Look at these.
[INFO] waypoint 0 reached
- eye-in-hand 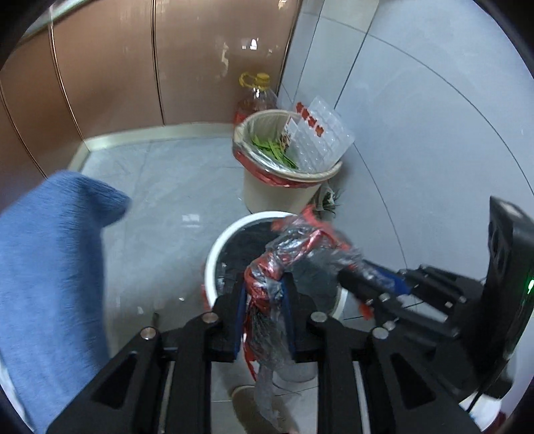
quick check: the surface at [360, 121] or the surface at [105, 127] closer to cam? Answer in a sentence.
Weighing the surface at [360, 121] against the surface at [105, 127] for camera distance, the nearer is the surface at [360, 121].
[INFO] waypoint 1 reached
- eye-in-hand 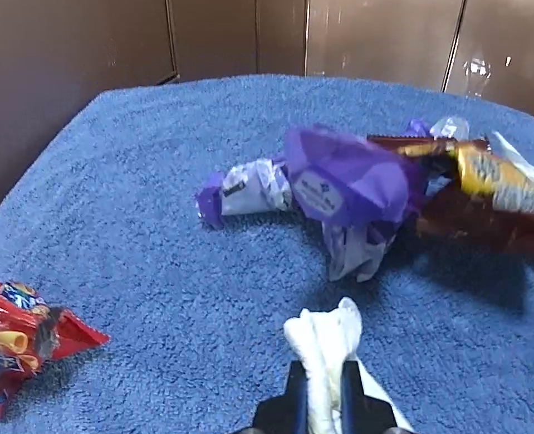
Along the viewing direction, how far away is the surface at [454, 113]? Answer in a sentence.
The scene depth at the surface at [454, 113] is 0.312 metres.
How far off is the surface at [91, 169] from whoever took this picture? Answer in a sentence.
The camera is separated from the surface at [91, 169] by 0.273 metres.
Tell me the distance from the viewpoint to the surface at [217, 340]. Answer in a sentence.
Along the camera's viewing axis, the surface at [217, 340] is 0.153 metres out.
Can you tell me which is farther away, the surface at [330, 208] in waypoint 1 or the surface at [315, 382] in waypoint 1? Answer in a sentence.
Comparing how far the surface at [330, 208] in waypoint 1 and the surface at [315, 382] in waypoint 1 are from the camera, the farther is the surface at [330, 208] in waypoint 1.
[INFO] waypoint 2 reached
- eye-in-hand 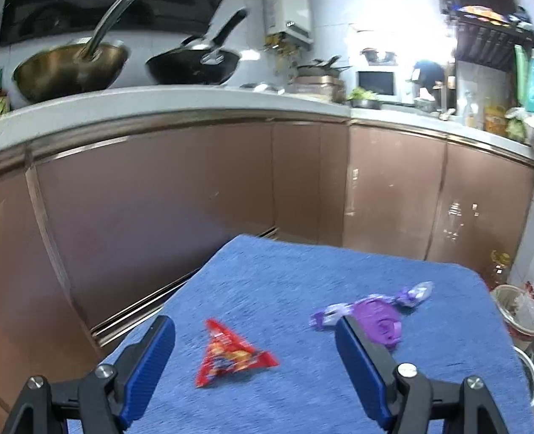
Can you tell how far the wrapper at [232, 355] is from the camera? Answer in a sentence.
Relative to the camera, the wrapper at [232, 355] sits at a depth of 0.244 metres.
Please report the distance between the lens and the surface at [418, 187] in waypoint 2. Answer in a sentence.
Along the camera's viewing axis, the surface at [418, 187] in waypoint 2 is 0.997 metres out.
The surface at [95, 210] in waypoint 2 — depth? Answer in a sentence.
The surface at [95, 210] in waypoint 2 lies at roughly 0.342 metres from the camera.
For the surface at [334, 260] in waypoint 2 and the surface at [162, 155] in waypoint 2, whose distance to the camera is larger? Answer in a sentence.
Of the surface at [334, 260] in waypoint 2 and the surface at [162, 155] in waypoint 2, the one with the larger depth is the surface at [334, 260] in waypoint 2.
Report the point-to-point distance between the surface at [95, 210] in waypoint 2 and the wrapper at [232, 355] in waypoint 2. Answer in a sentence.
The distance separating the surface at [95, 210] in waypoint 2 and the wrapper at [232, 355] in waypoint 2 is roughly 0.298 metres.
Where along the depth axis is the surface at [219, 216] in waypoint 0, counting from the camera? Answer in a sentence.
The camera sees the surface at [219, 216] in waypoint 0 at a depth of 0.664 metres.
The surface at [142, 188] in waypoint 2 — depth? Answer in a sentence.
From where the picture was taken, the surface at [142, 188] in waypoint 2 is about 0.407 metres away.
